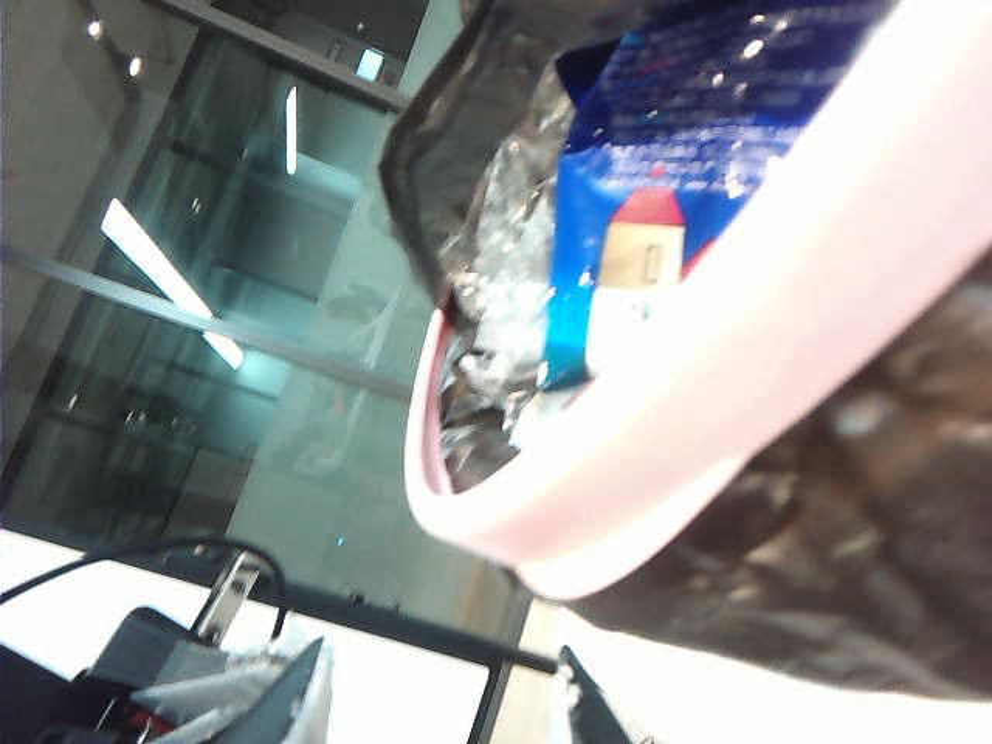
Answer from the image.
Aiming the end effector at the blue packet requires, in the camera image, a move up.
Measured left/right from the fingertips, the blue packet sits 4.0 centimetres right.
